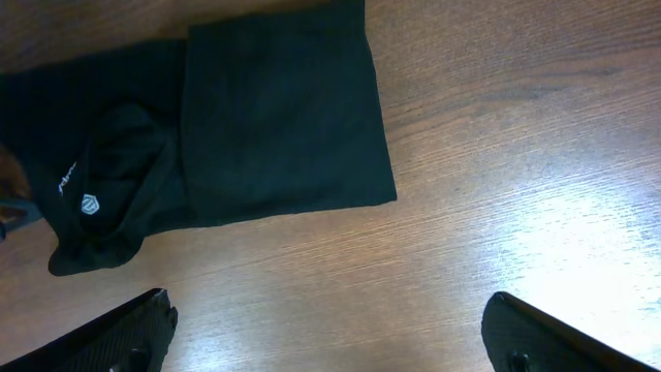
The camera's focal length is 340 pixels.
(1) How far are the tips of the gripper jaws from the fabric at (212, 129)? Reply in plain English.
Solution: Around 8.2 inches, I'd say.
